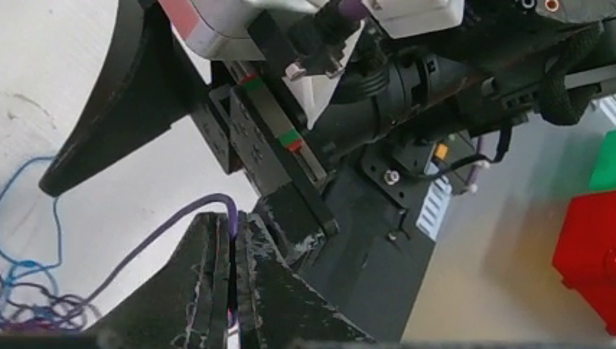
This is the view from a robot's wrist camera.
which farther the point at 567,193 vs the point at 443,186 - the point at 567,193
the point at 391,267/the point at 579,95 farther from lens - the point at 391,267
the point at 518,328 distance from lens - 681 millimeters
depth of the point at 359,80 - 237 millimeters
